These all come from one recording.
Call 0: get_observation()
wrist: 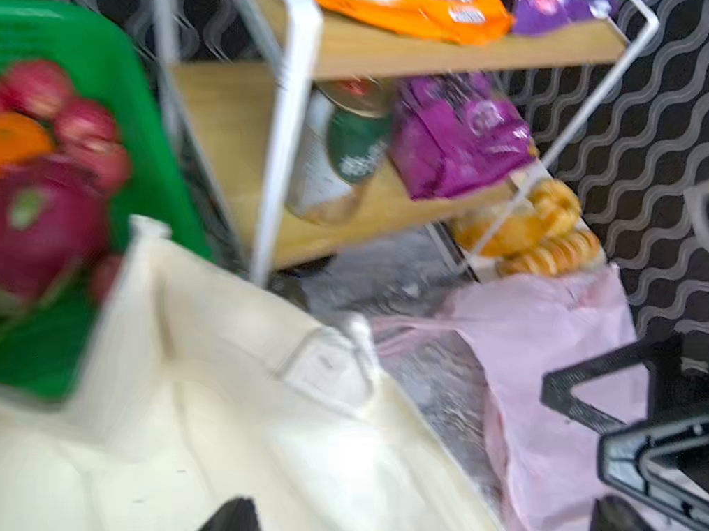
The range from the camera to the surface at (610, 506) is 8.2 cm.
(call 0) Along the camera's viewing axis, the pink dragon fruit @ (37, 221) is 40.9 cm out.
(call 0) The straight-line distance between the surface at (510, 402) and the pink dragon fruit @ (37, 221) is 44.8 cm.
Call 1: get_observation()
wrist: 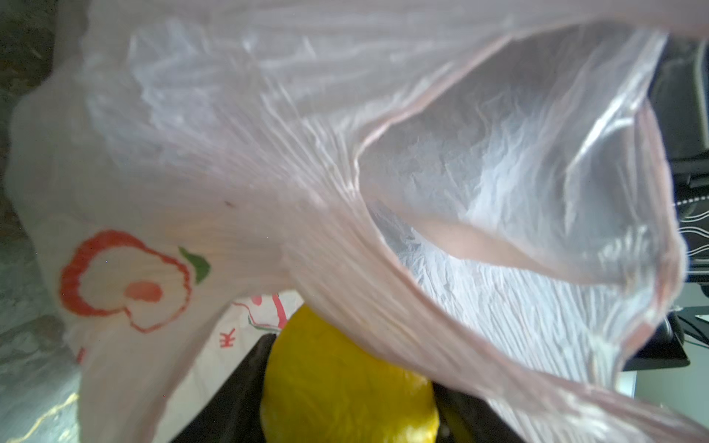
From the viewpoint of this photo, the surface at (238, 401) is 6.4 cm away.
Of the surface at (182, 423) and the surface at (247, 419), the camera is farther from the surface at (182, 423).
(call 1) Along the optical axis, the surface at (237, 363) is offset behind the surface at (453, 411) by 10.6 cm.
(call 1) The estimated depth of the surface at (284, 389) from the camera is 6.9 cm.
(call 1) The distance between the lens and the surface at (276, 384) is 7.0 cm.
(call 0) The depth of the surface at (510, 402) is 48.1 cm.
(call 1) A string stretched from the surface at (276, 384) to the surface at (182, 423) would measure 14.2 cm.
